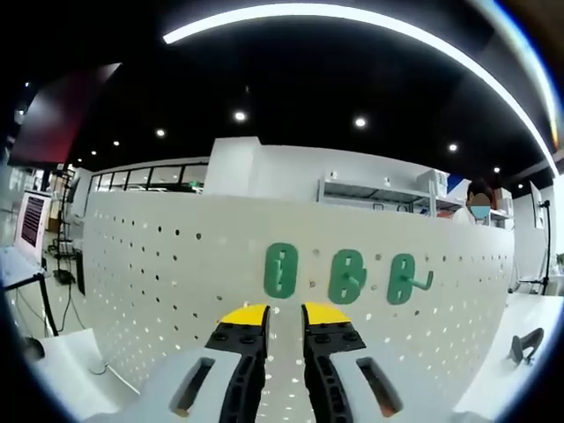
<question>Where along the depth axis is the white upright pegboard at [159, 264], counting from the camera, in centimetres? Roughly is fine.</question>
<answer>16 cm</answer>
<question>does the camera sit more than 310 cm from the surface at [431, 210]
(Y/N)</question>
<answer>N</answer>
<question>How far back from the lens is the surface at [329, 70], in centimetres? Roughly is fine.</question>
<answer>163 cm</answer>
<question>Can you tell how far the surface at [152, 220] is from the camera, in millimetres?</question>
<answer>163 mm</answer>
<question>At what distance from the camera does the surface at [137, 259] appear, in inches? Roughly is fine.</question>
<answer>6 in</answer>
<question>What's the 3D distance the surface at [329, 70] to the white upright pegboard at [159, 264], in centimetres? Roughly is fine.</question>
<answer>239 cm</answer>
